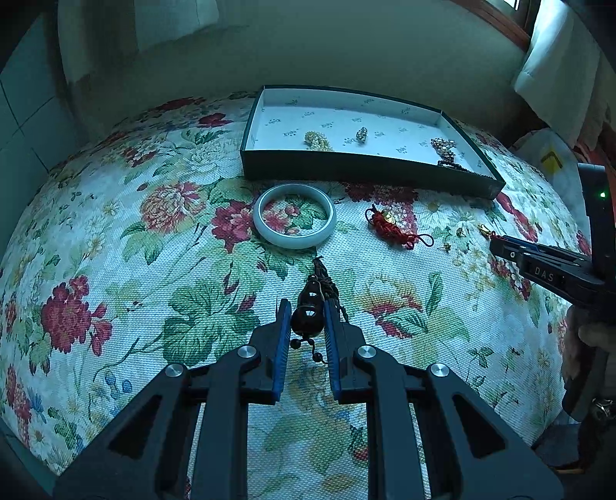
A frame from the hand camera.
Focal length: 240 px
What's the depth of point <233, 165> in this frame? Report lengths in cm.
23.9
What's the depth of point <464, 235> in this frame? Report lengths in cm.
21.1
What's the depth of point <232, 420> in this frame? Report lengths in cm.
4.5
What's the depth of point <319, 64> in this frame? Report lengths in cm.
41.1
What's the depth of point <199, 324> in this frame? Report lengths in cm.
14.4
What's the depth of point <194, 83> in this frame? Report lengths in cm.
39.4
